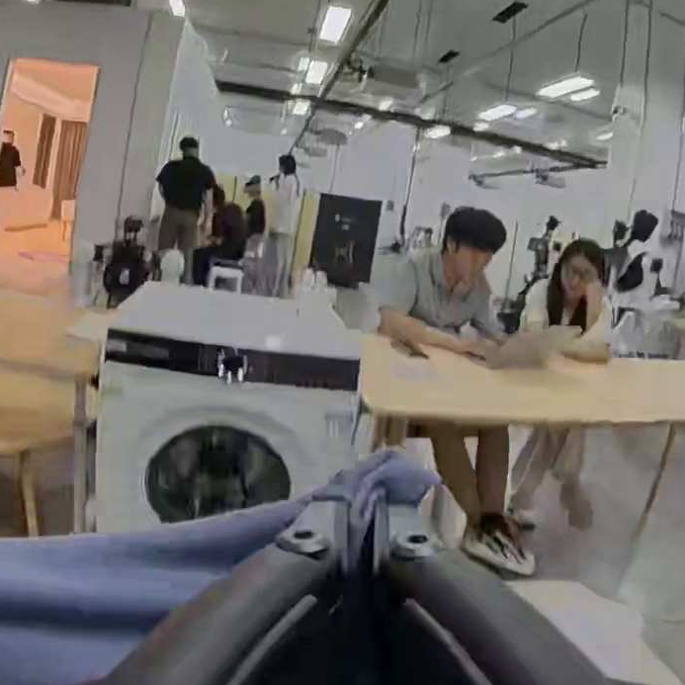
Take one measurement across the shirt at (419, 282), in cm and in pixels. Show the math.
Real size: about 48.7 cm
Opposite edges: (375, 267), (492, 308)
Size in the image = sqrt((492 - 375)^2 + (308 - 267)^2) = 124 px
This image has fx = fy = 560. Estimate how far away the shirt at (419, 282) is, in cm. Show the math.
Depth = focal length * real size / size in the image = 560 * 48.7 / 124 = 219.9 cm
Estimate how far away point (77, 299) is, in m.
2.464
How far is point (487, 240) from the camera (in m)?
2.069
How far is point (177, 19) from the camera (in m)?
5.724
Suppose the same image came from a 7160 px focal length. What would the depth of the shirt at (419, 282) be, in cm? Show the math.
Depth = focal length * real size / size in the image = 7160 * 48.7 / 124 = 2812.0 cm
